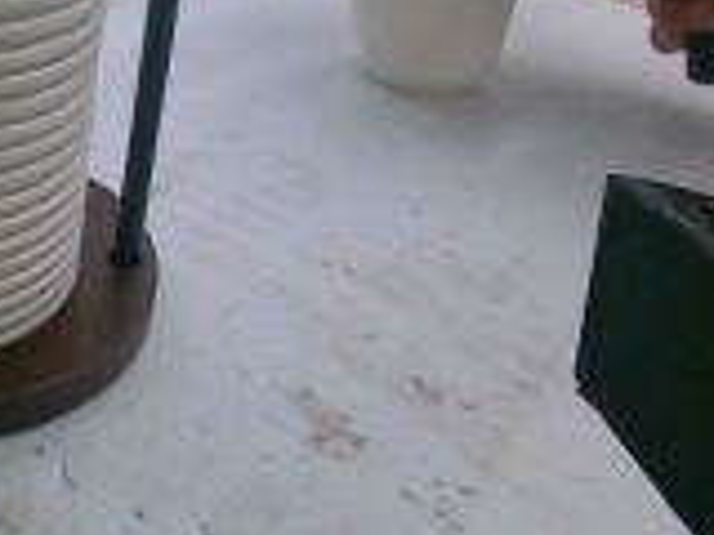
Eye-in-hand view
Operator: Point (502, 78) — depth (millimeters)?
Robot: 428 millimeters
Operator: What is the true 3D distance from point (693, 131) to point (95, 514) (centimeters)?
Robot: 32.0 centimeters
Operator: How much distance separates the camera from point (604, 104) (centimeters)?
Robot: 42.8 centimeters
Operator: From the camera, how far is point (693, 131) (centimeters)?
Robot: 42.6 centimeters
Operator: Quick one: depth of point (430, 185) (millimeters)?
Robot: 332 millimeters
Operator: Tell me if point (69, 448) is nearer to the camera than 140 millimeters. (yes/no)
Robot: No
